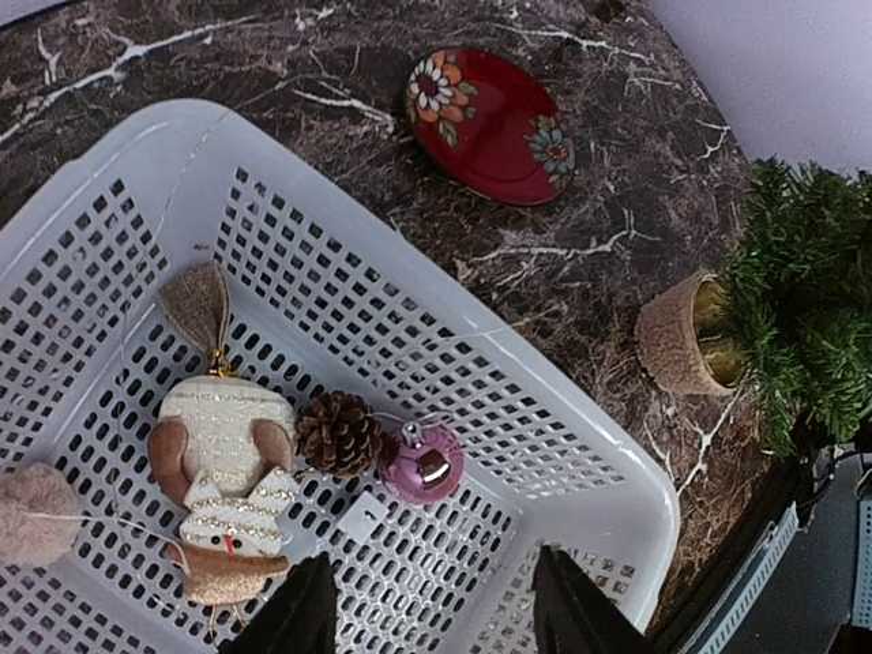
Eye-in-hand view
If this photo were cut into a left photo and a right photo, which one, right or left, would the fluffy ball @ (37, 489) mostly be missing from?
right

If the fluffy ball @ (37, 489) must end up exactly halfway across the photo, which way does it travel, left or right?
right

